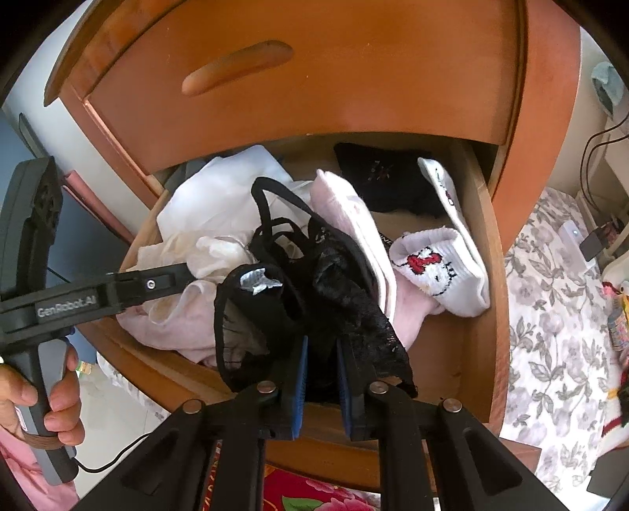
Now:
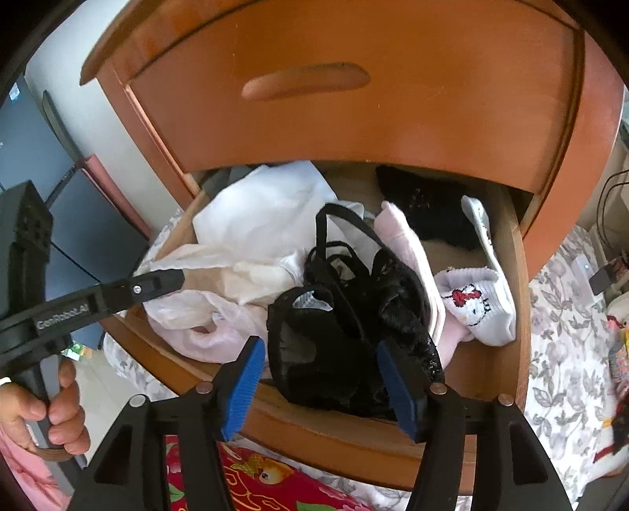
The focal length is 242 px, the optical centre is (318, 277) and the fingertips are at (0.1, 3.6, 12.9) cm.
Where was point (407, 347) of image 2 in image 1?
[352, 323]
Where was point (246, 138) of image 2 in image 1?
[193, 131]
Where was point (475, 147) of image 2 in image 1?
[421, 102]
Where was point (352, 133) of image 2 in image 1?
[286, 109]
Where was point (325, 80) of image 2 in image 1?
[252, 62]
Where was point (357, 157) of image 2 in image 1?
[296, 132]
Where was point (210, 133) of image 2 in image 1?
[161, 132]
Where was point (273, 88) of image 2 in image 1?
[207, 79]
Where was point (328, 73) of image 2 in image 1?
[254, 54]
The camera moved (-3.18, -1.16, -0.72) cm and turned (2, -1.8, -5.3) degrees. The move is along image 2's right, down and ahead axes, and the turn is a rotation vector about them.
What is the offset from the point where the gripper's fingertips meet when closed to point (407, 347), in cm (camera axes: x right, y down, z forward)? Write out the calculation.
Match in image 1: (352, 323)
Lens distortion: too large to triangulate
Estimated depth ≈ 12.8 cm
Right of the camera ≈ 5.1 cm
Down from the camera ≈ 4.1 cm
From the fingertips = (right, down, depth) - fingertips = (5.1, 4.1, 12.8) - (0.1, 3.6, 12.9) = (5.0, 0.5, -0.1) cm
Between the fingers? maybe
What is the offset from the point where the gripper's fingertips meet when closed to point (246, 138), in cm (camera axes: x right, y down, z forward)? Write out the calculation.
Match in image 1: (193, 131)
Lens distortion: too large to triangulate
Estimated depth ≈ 18.3 cm
Right of the camera ≈ -6.4 cm
Down from the camera ≈ -12.4 cm
From the fingertips = (right, down, depth) - fingertips = (-6.4, -12.4, 18.3) - (0.1, 3.6, 12.9) = (-6.5, -16.0, 5.4) cm
Between the fingers? no
